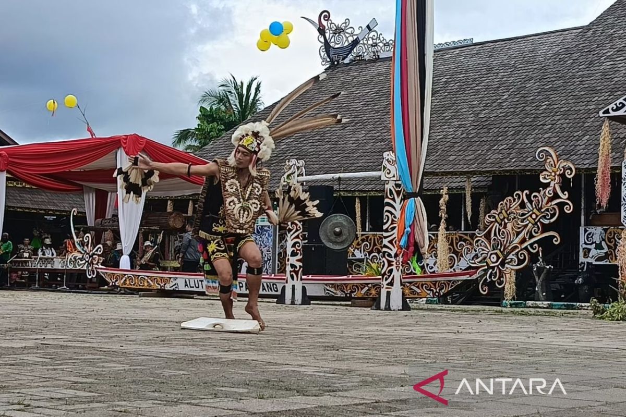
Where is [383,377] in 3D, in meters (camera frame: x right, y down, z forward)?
(0.38, 0.91, 5.46)

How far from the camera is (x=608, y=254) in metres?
19.3

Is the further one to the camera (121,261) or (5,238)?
(5,238)

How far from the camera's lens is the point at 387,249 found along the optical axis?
50.9 feet

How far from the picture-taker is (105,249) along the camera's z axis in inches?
982

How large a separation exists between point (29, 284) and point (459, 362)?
20.5 meters

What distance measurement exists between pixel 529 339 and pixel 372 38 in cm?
2309

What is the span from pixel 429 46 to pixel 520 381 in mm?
10006

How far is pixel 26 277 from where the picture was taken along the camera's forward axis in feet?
82.3

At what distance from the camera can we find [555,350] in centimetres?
772

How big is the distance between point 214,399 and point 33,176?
18.5m

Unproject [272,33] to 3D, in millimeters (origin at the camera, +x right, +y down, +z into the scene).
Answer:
(-949, -4120, 23875)

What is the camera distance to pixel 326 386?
5.02 metres

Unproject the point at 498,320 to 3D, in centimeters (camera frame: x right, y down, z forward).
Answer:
(230, 139, 1260)

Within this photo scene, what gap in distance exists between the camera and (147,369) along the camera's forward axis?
568cm

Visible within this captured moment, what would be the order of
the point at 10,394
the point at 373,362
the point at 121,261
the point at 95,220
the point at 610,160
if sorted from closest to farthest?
the point at 10,394
the point at 373,362
the point at 610,160
the point at 121,261
the point at 95,220

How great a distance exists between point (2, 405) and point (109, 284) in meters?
17.4

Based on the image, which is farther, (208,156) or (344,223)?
(208,156)

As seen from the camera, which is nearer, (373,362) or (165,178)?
(373,362)

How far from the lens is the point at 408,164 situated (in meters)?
14.8

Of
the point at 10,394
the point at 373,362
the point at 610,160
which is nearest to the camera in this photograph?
the point at 10,394

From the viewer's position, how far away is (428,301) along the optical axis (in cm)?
2055

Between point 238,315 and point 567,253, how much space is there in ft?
39.2
